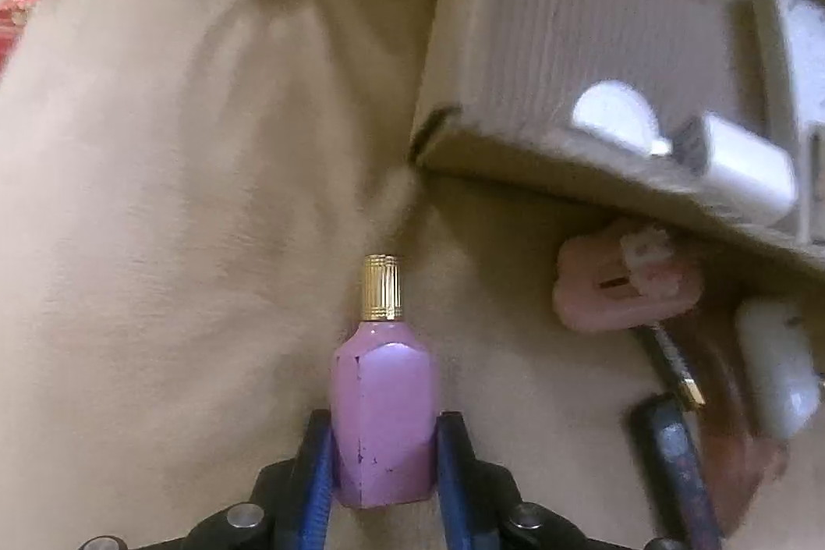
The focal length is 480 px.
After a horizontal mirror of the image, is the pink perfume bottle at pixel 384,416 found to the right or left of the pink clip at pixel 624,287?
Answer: Right.
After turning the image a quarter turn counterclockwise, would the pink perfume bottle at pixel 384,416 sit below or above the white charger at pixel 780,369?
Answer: Below.
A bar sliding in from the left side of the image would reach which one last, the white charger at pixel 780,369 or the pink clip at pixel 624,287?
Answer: The white charger.
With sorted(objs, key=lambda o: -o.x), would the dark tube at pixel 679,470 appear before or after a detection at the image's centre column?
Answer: Before.
